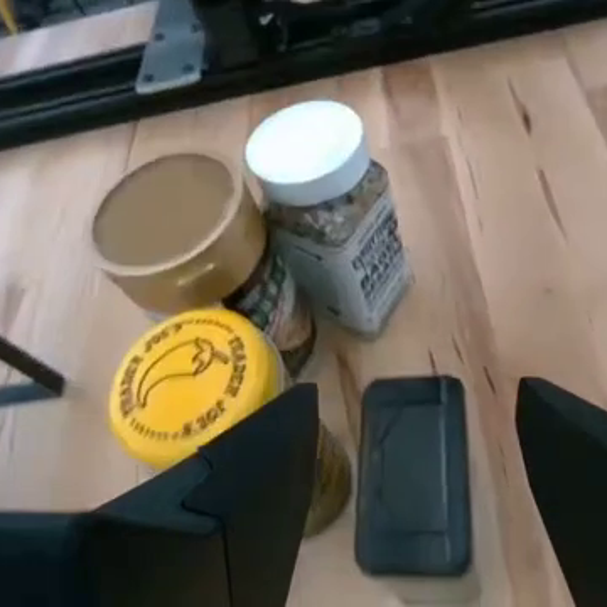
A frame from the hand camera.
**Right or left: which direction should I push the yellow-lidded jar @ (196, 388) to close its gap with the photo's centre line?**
Right

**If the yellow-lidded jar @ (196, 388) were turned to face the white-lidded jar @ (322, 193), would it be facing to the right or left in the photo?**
Right

